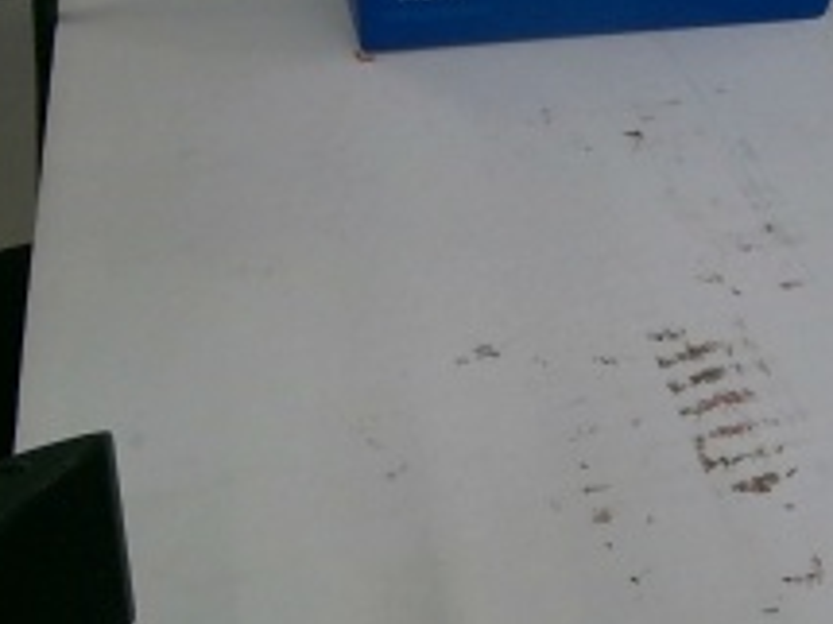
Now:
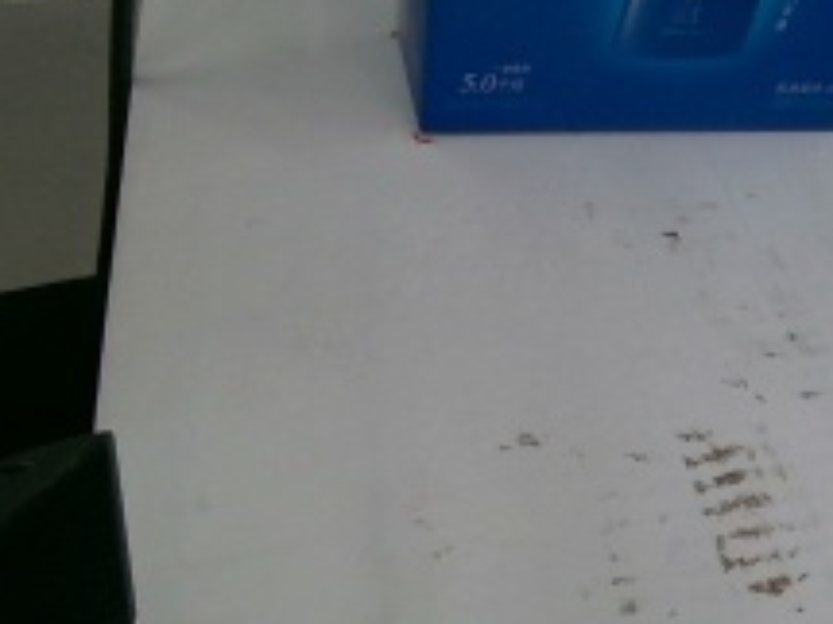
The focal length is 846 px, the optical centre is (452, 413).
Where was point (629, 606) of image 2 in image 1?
[602, 515]
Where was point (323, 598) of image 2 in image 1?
[269, 528]
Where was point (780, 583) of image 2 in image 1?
[767, 480]
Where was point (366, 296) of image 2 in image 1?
[308, 218]
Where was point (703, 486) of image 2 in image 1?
[678, 386]
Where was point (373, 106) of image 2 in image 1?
[312, 29]
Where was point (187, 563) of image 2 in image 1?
[123, 502]
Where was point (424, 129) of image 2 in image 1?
[365, 48]
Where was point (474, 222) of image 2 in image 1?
[422, 137]
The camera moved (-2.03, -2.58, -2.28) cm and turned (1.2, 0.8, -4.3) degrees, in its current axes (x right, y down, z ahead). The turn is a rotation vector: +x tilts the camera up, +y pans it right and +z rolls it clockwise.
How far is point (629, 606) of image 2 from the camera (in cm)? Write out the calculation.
In image 1: (602, 515)
Lens distortion: small
Corrected for the turn = (602, 515) rotated by (-1.2, -0.8, 4.3) degrees = (582, 543)
Shift in y = 543 - 606 = -63 px
Pixels from centre = 543 - 413 = 130 px
Depth = (focal length × move down - pixels from centre × move ahead) / shift = (846 × (-2.58) - 130 × (-2.28)) / (-63) = (-2182.68 - (-296.4)) / (-63) = -1886.28 / (-63) = 29.9 cm
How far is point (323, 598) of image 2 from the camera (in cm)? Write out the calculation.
In image 1: (269, 528)
Lens distortion: small
Corrected for the turn = (269, 528) rotated by (-1.2, -0.8, 4.3) degrees = (247, 532)
Shift in x = 247 - 323 = -76 px
Pixels from centre = 247 - 452 = -205 px
Depth = (focal length × move right - pixels from centre × move ahead) / shift = (846 × (-2.03) - (-205) × (-2.28)) / (-76) = (-1717.38 - 467.4) / (-76) = -2184.78 / (-76) = 28.7 cm
